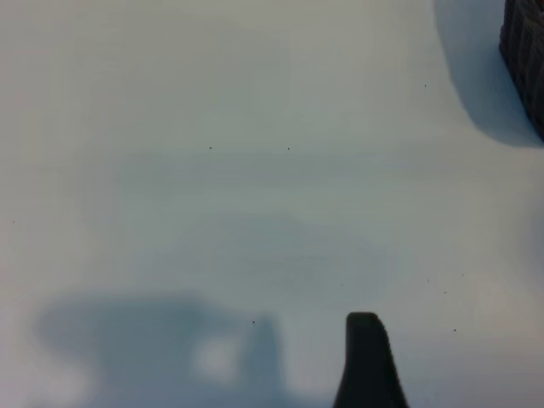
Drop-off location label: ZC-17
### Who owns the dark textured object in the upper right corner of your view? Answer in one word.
Unknown

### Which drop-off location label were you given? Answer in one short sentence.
The drop-off location label is ZC-17.

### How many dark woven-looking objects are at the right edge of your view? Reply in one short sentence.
There is one dark woven-looking object at the right edge.

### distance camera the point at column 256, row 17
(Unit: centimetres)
Somewhere near 46.4 centimetres.

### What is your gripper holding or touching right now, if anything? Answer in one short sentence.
My gripper doesn't appear to be holding anything.

